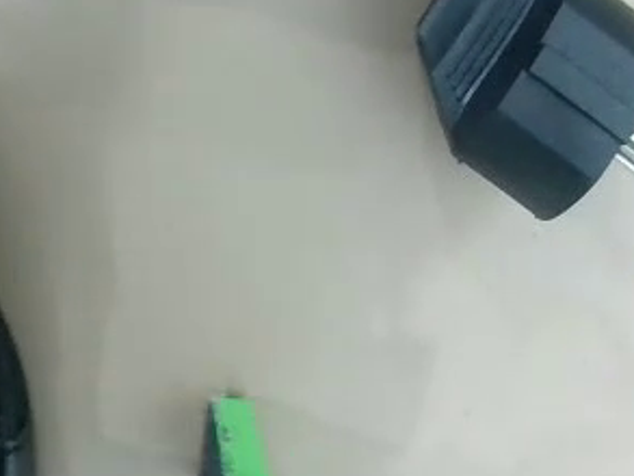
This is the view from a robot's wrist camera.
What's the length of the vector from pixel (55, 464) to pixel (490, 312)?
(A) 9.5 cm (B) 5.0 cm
A
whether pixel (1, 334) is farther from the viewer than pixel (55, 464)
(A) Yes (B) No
B
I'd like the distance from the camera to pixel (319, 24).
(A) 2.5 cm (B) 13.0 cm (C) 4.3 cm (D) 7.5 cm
B
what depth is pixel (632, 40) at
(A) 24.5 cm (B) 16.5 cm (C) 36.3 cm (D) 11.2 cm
D
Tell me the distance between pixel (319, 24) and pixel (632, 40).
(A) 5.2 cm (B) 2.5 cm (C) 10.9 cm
A
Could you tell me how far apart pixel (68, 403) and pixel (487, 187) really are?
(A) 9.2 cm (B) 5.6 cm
A
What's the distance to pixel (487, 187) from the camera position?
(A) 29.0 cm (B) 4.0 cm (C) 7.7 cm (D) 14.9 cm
D
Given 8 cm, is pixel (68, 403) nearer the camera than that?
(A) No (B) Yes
A
